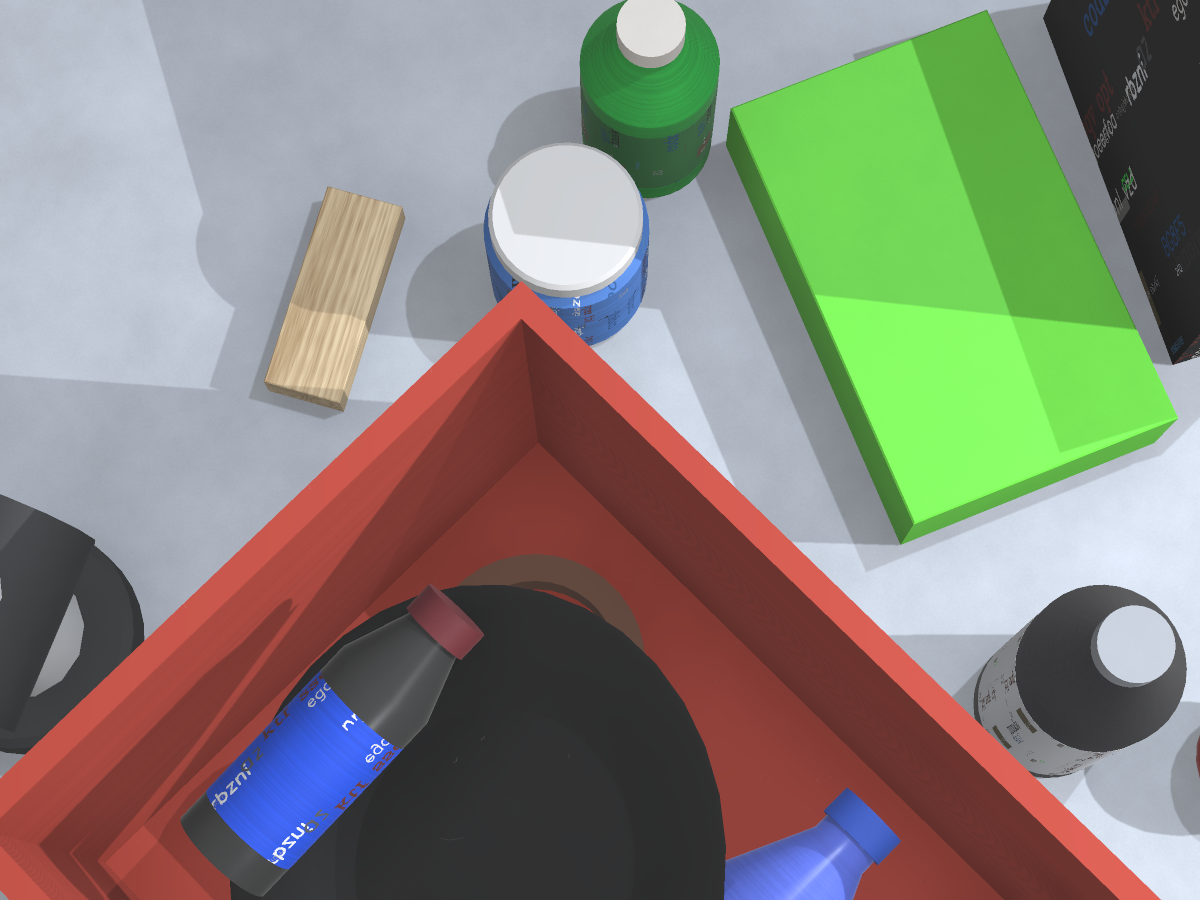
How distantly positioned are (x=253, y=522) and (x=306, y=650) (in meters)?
0.080

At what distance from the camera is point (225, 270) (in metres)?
1.184

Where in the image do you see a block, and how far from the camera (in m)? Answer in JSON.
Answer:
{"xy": [335, 299], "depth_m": 1.160}

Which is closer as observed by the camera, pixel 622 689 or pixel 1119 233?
pixel 622 689

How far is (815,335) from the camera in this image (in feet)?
3.797

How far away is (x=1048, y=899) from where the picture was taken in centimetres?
102.0

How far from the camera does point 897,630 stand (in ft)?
3.752

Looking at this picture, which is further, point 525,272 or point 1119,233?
point 1119,233

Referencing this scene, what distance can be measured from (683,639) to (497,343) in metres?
0.243

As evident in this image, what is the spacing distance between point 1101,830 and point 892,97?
353 mm

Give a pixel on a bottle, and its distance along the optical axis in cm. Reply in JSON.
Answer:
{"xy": [329, 744], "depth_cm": 94.7}

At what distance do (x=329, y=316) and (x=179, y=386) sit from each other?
81 mm

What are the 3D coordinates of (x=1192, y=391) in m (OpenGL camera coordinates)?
(0.283, 0.028, -1.168)

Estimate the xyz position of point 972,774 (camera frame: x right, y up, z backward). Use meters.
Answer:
(0.143, -0.124, -0.939)

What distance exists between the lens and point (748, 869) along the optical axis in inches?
37.52

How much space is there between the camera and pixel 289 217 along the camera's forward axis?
1.189 meters

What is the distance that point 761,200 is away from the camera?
1.159 metres

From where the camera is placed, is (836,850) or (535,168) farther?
(535,168)

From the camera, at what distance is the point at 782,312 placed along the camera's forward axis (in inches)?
46.36
